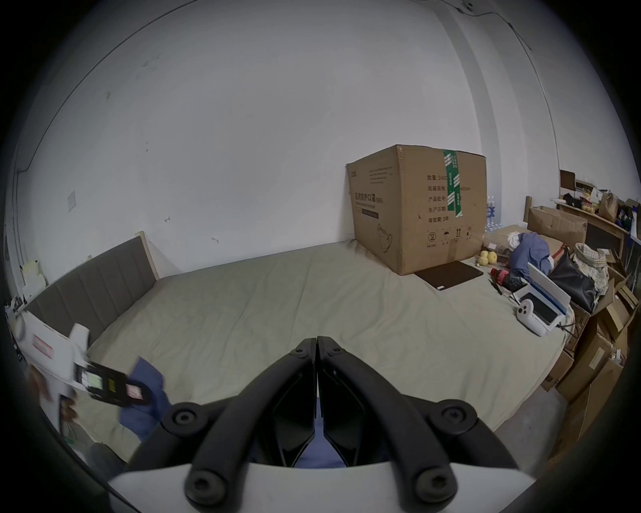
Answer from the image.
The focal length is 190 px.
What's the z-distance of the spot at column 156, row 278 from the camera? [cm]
107.9 cm
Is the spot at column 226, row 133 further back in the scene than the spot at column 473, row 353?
Yes
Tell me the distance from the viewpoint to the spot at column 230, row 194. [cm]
105.7 cm
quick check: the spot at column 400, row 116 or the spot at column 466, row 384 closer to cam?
The spot at column 466, row 384
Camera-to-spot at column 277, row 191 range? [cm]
110.4 cm
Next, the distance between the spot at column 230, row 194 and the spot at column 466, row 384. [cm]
134.3 cm
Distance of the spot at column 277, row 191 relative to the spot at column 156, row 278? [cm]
112.6 cm
